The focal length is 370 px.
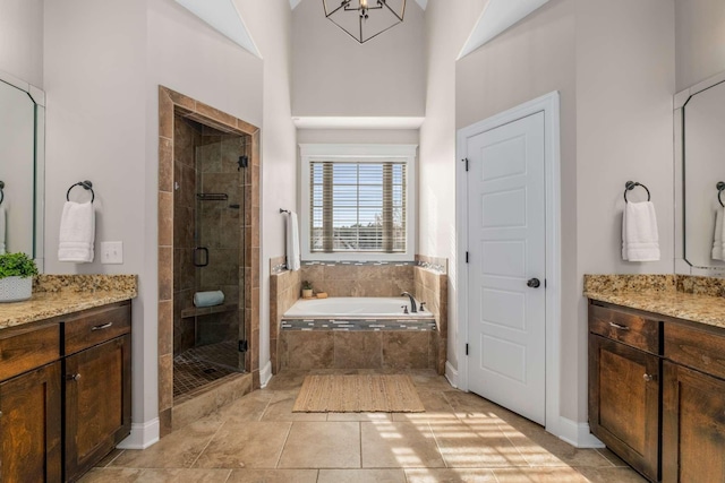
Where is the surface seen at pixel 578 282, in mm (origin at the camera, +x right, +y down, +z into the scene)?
(1322, 250, 2248)

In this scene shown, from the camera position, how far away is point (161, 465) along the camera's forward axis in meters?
2.02

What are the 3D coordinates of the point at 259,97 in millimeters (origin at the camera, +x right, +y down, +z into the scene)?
(-869, -1219, 3111)

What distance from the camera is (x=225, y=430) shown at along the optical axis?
2398 mm

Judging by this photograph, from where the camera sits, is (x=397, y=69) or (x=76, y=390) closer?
(x=76, y=390)

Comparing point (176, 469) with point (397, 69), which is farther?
point (397, 69)

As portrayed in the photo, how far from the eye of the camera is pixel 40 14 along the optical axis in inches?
85.7

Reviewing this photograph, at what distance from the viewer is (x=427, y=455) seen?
2135 mm

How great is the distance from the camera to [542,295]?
2.43 metres

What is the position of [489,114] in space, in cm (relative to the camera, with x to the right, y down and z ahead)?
(96, -95, 276)

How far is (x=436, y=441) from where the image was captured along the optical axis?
2.28m

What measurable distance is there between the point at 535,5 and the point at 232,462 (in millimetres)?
3377

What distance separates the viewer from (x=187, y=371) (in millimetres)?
3055

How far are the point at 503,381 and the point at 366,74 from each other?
11.7 feet

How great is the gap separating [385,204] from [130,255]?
3.18m

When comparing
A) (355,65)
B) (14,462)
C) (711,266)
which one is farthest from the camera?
(355,65)

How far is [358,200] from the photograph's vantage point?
483 cm

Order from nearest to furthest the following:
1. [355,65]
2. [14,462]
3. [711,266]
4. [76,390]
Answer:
1. [14,462]
2. [76,390]
3. [711,266]
4. [355,65]

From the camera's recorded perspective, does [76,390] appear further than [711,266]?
No

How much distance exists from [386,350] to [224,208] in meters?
2.23

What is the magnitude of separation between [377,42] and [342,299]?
10.2 ft

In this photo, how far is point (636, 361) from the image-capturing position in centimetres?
186

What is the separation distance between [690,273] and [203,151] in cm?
420
